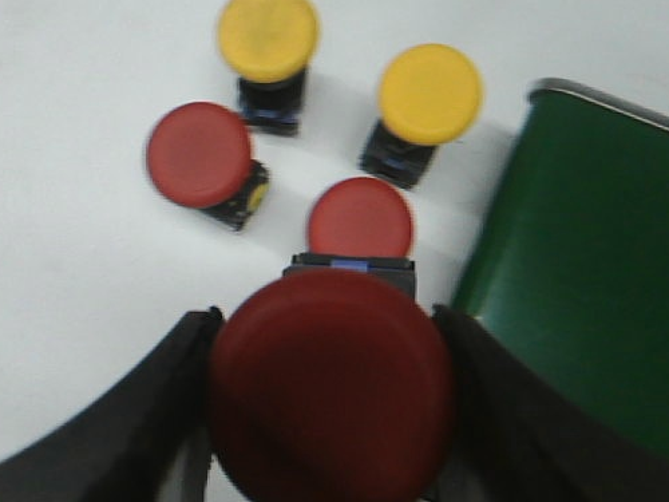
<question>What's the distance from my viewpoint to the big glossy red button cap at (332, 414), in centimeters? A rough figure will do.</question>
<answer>Approximately 10 cm</answer>
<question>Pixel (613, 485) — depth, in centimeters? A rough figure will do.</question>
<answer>Approximately 7 cm</answer>
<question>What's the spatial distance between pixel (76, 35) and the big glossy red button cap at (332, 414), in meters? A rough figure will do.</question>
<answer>Approximately 0.28 m</answer>
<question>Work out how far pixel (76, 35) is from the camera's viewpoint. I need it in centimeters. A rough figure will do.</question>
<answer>Approximately 31 cm</answer>
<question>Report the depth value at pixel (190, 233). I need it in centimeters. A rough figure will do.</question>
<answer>Approximately 30 cm</answer>
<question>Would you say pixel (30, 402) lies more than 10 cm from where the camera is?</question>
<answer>Yes</answer>
